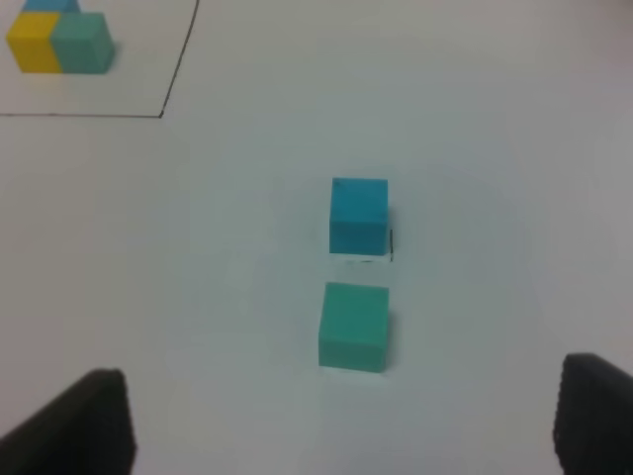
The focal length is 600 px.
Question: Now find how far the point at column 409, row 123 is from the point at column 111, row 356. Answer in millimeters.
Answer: 310mm

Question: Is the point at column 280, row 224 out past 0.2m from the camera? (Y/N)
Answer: Y

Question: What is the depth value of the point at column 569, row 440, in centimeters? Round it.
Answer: 12cm

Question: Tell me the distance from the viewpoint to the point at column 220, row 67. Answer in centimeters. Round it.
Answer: 58cm

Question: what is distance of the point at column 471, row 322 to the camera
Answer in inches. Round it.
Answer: 16in

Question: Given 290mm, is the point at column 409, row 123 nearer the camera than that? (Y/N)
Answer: N

